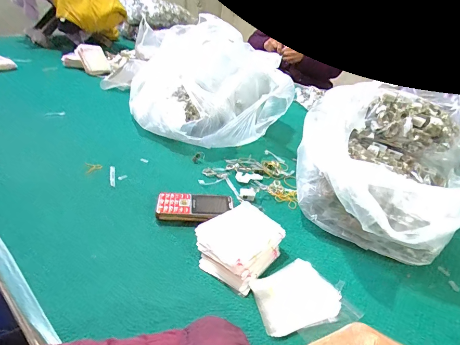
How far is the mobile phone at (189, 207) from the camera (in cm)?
49.3
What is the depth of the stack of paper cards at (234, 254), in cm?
42.6
